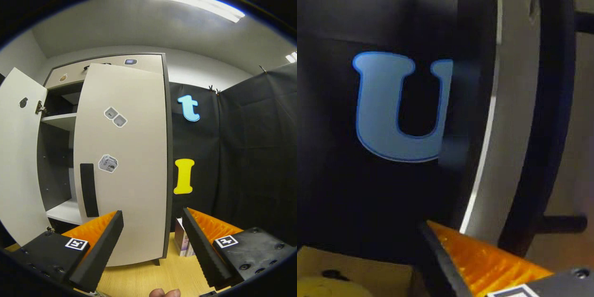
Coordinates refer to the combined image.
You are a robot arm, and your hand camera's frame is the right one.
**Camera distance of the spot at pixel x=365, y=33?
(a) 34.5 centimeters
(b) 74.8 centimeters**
b

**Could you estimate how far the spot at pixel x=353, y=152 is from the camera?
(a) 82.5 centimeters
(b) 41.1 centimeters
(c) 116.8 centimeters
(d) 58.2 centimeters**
a

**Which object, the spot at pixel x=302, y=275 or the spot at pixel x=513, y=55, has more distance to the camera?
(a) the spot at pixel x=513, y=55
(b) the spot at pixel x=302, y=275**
b

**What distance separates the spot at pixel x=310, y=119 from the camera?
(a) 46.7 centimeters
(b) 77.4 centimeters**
b

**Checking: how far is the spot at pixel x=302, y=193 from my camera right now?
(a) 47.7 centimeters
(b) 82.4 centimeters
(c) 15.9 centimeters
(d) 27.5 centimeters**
b

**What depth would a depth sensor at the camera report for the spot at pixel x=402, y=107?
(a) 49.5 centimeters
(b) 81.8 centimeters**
b

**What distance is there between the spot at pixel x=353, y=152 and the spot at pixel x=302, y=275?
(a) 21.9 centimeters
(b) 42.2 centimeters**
b

